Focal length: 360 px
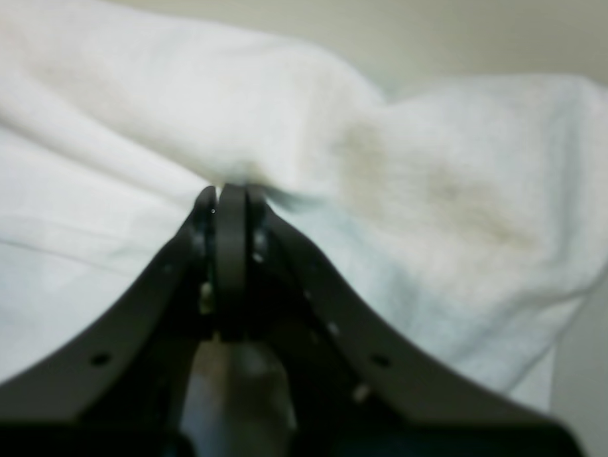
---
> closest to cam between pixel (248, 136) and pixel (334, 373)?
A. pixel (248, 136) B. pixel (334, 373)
B.
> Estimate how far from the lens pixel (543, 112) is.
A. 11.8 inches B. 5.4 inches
B.
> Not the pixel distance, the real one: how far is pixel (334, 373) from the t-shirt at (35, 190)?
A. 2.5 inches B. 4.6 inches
B.
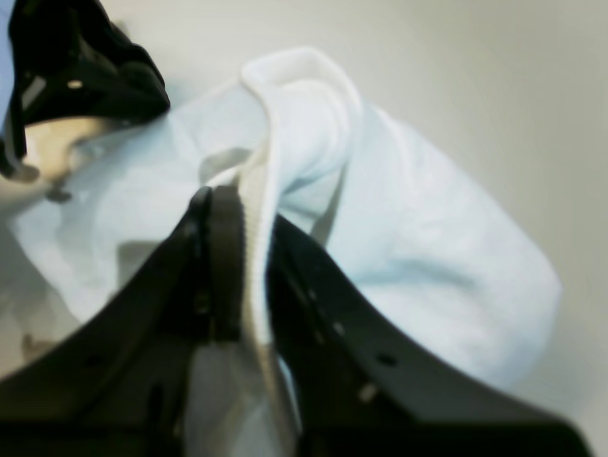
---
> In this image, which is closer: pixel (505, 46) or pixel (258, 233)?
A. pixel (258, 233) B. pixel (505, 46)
A.
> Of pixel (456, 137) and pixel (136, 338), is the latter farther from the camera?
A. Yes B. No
B.
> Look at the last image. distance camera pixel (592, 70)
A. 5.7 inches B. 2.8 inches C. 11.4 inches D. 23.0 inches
C.
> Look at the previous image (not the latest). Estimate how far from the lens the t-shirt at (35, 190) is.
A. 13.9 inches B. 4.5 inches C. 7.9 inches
B.
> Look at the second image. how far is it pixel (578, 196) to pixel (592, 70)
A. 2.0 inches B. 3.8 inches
B.
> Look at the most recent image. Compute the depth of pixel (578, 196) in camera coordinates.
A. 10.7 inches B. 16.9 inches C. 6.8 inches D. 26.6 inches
A.
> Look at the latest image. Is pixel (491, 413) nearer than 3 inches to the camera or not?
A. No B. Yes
B.
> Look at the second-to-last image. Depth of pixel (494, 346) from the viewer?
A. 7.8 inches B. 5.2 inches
B.
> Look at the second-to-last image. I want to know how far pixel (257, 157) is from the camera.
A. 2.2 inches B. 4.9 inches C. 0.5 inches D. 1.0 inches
B.
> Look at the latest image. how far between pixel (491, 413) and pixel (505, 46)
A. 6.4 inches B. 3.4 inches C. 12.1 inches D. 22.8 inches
C.
